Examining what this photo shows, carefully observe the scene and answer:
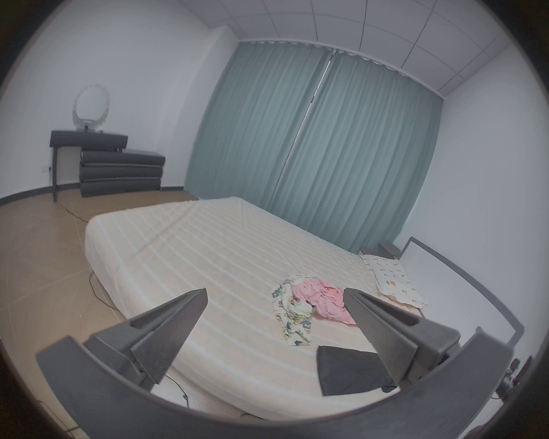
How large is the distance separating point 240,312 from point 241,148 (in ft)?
6.635

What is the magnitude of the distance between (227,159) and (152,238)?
1.774 meters

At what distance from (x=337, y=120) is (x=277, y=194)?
47.44 inches

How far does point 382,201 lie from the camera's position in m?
1.547

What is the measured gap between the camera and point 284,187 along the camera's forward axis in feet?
6.167

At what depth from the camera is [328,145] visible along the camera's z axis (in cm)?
160.5

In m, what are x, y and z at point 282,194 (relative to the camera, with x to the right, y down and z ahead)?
(0.117, -0.329, 1.900)

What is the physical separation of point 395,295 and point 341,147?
1.596m

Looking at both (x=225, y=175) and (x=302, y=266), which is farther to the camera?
(x=225, y=175)

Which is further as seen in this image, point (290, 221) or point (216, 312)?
point (290, 221)

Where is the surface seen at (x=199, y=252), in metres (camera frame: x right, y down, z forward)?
(-0.340, 0.150, 0.628)

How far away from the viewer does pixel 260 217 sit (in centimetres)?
141.1

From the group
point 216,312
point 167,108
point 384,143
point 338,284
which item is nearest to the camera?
point 216,312

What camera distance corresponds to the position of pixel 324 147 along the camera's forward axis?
5.337 feet

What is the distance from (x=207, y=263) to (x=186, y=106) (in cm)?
235.6

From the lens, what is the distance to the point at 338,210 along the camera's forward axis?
5.665 ft

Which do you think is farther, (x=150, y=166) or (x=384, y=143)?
(x=150, y=166)

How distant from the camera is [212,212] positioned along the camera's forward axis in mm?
1082

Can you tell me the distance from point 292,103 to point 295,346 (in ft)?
7.469

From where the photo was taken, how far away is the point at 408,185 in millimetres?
1394

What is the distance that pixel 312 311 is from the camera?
48.3cm

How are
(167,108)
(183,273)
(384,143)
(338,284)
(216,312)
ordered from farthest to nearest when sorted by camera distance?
(167,108) > (384,143) > (338,284) > (183,273) > (216,312)

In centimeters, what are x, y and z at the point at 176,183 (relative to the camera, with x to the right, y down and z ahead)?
(-165.7, -61.4, 222.0)
